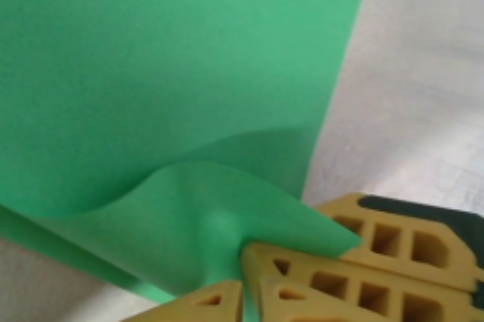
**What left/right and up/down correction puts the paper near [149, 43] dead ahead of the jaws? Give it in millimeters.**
20 to the left and 57 up

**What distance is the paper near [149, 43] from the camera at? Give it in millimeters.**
77

